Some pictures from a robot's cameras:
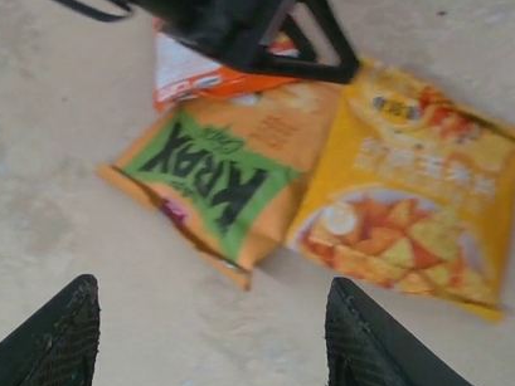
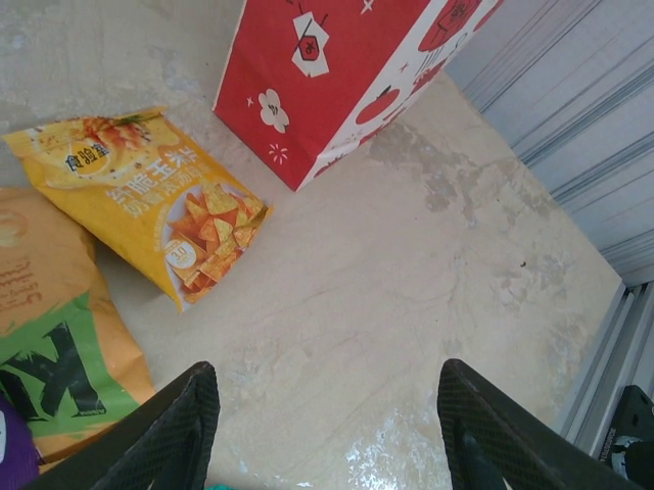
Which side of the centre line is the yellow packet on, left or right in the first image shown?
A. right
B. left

A. right

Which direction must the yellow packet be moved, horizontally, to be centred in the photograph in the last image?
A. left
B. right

B. right

